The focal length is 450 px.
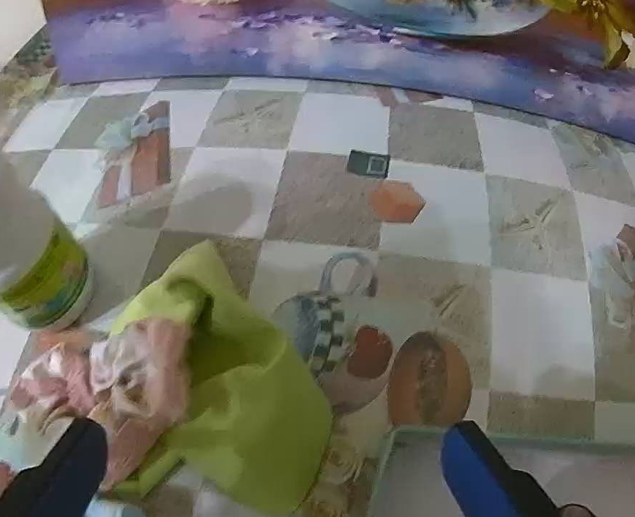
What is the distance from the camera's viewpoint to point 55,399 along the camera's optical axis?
17.3 centimetres

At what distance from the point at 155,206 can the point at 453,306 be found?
7.18 inches

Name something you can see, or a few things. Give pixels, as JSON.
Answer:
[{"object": "tray", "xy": [377, 510]}]

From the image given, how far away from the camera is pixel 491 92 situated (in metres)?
0.30

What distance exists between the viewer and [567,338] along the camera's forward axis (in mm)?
206

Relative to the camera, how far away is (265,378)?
17.0 centimetres

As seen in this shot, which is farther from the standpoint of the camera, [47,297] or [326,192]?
[326,192]

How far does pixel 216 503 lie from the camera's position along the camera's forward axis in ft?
0.56

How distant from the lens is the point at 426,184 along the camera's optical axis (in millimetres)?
261

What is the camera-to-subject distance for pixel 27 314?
188mm

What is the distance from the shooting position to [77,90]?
343 millimetres

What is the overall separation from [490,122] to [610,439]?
0.724ft

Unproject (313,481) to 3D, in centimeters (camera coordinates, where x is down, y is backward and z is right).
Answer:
(9.6, -17.5, 0.0)

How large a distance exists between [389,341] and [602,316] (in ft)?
0.42

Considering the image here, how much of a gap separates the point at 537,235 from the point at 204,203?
199 mm

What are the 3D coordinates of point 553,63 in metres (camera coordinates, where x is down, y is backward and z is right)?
(-0.145, -0.272, 0.176)

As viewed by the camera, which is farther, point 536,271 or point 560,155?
point 560,155

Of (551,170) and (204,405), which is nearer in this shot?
(204,405)
